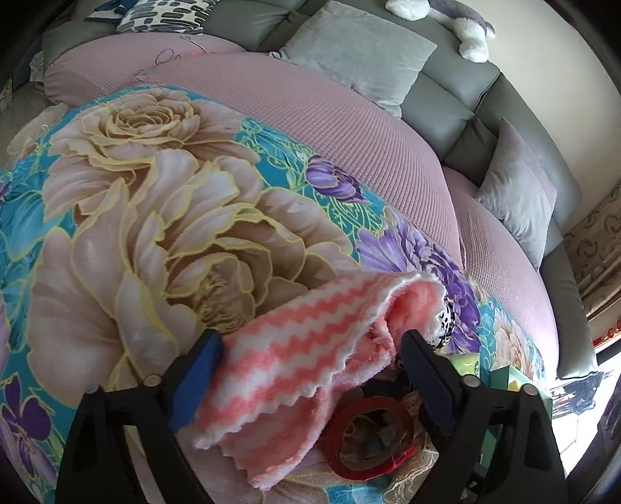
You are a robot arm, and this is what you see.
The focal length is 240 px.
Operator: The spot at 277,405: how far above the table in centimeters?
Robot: 2.0
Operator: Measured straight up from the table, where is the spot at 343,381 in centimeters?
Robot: 2.9
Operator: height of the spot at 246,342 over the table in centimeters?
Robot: 2.5
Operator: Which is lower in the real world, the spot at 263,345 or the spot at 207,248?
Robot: spot at 207,248
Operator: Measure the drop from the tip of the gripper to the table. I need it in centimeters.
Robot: 2.0
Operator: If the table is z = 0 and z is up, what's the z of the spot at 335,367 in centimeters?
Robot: 3.5
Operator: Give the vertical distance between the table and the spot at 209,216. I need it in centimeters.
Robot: 0.0
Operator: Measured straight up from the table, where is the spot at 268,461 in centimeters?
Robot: 1.7
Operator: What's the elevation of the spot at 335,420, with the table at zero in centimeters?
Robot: 1.6
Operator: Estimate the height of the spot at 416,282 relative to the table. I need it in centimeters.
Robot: 6.5
